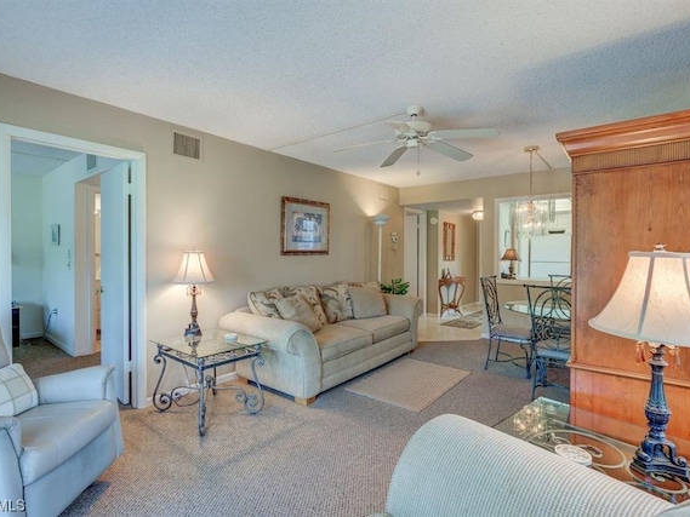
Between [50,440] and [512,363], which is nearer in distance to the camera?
[50,440]

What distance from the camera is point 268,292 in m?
3.89

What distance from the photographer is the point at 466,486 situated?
92 cm

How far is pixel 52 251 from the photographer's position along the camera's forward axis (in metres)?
4.85

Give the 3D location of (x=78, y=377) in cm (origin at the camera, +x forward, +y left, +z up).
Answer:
(205, 152, -67)

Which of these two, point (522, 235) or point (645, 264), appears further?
point (522, 235)

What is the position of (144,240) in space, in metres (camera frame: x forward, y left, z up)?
(3.00, 1.66, 0.15)

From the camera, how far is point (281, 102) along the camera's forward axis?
9.10 ft

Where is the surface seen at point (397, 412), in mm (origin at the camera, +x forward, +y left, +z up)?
(3002, -419, -1246)

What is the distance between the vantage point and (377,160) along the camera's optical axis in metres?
4.50

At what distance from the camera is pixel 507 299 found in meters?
5.43

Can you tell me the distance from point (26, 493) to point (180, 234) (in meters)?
2.14

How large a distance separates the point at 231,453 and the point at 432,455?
1.78 metres

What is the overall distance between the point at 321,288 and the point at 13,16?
347 cm

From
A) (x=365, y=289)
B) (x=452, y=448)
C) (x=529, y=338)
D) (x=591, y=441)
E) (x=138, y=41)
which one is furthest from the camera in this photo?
(x=365, y=289)

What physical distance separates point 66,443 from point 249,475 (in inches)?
37.5

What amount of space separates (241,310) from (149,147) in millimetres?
1717

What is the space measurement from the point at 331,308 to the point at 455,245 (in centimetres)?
479

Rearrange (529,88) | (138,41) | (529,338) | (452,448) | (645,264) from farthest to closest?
(529,338), (529,88), (138,41), (645,264), (452,448)

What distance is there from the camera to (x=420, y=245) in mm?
7616

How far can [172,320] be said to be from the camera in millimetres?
3228

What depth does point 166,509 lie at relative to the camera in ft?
5.99

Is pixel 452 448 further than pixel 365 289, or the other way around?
pixel 365 289
